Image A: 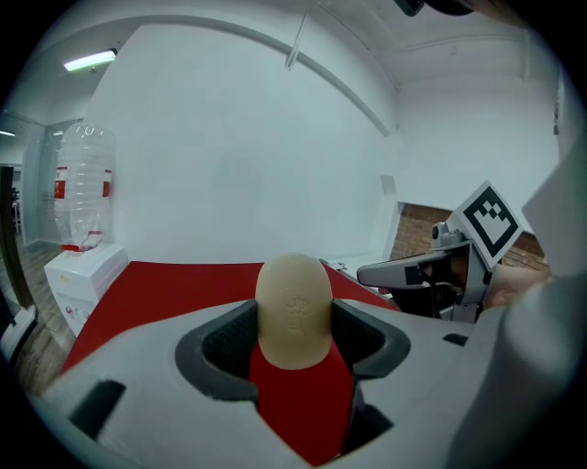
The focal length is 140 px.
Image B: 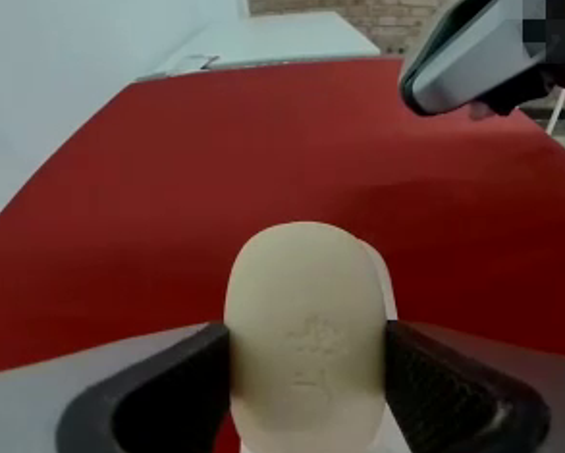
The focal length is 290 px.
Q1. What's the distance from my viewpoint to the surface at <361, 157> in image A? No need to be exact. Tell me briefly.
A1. About 1043 mm.

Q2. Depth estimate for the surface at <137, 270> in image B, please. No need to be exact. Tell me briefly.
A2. Roughly 244 mm.

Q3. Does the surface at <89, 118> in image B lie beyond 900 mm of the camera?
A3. nope

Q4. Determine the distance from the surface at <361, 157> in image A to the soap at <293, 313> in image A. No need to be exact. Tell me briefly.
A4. Straight line: 1325 mm.

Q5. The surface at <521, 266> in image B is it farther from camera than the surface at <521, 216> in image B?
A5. nope

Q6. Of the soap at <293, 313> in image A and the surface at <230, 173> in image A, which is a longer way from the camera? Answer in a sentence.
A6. The surface at <230, 173> in image A is further.

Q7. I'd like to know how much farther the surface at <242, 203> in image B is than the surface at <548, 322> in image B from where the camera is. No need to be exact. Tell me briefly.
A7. Just about 129 mm.

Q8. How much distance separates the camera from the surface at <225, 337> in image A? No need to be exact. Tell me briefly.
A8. Approximately 64 mm.

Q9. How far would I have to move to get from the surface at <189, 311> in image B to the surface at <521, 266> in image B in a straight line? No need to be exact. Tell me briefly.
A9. Best guess: 261 mm.

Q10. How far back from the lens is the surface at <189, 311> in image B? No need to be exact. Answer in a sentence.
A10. The camera is 214 mm from the surface at <189, 311> in image B.

